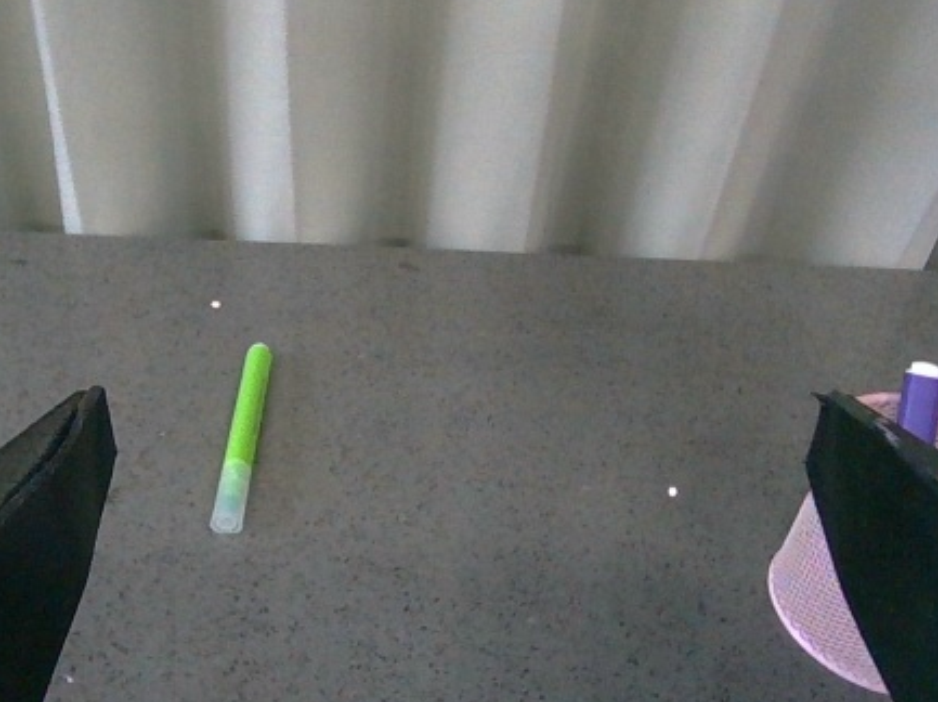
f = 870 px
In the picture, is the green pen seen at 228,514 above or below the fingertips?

The green pen seen at 228,514 appears below the fingertips in the picture.

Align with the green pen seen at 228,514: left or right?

In the photo, the green pen seen at 228,514 is found to the left of the gripper.

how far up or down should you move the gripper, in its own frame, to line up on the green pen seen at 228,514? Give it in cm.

The gripper's vertical error to the green pen seen at 228,514, expressed in its own frame, is 26.5 centimetres down.

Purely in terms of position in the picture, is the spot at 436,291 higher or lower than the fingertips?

The spot at 436,291 is higher in the picture.

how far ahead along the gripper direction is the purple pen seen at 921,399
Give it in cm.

In the gripper's forward direction, the gap from the tips to the purple pen seen at 921,399 measures 20.9 centimetres.

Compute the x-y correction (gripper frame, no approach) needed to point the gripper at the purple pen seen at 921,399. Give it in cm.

The in-plane displacement from the gripper axis to the purple pen seen at 921,399 amounts to 22.8 centimetres to the right and 17.4 centimetres down.

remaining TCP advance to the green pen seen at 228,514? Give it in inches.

Only counting the approach direction, the green pen seen at 228,514 is forward of the fingertip plane by 9.1 inches.

